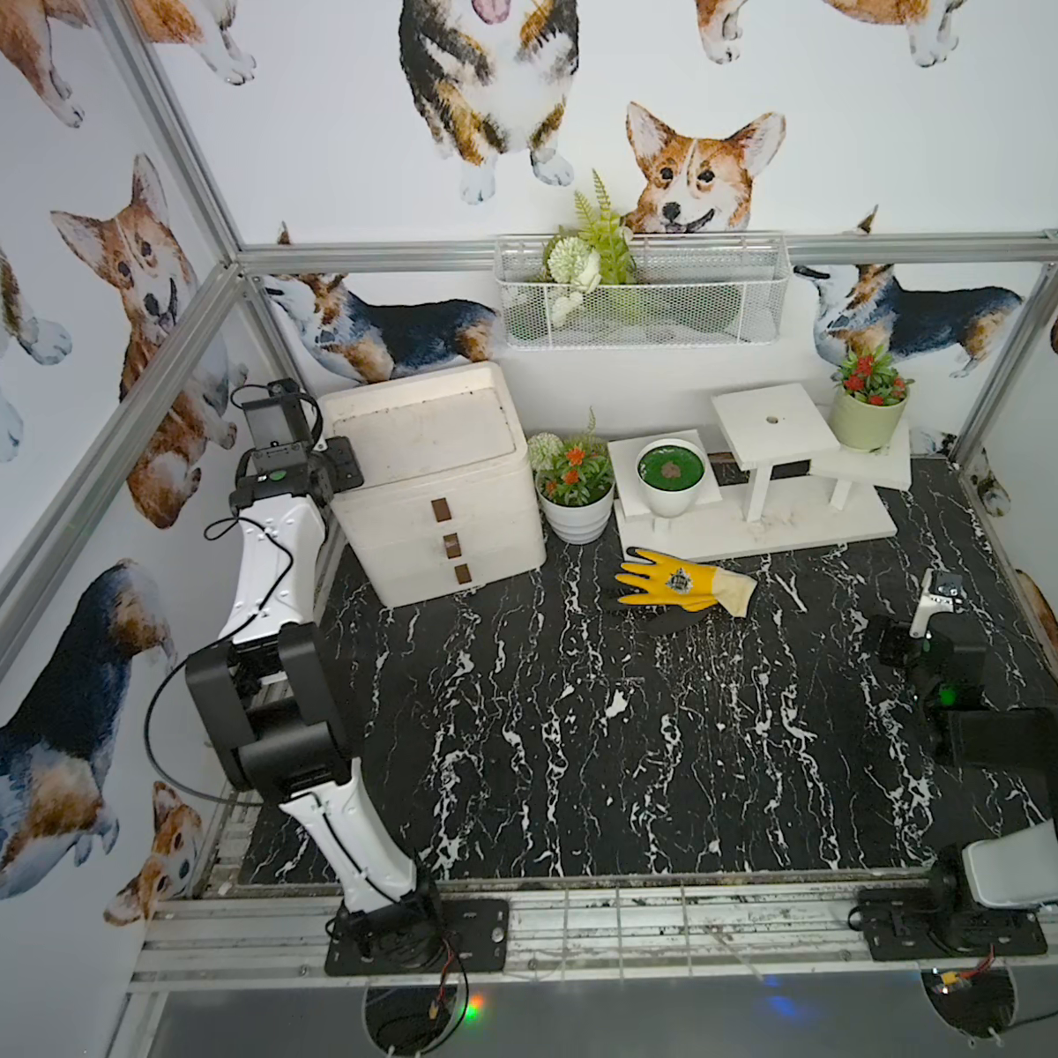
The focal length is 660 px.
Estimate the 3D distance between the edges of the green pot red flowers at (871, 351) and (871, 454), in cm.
17.5
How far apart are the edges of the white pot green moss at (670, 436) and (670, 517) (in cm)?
11.6
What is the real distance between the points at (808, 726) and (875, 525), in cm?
39.8
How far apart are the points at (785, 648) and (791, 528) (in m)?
0.227
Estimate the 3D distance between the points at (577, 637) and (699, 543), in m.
0.261
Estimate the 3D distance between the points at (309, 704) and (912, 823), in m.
0.732
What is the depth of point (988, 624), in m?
1.017
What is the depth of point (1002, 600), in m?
1.052
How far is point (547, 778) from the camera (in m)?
0.870
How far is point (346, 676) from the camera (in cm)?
97.2
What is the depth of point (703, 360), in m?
1.119
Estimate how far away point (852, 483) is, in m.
1.099
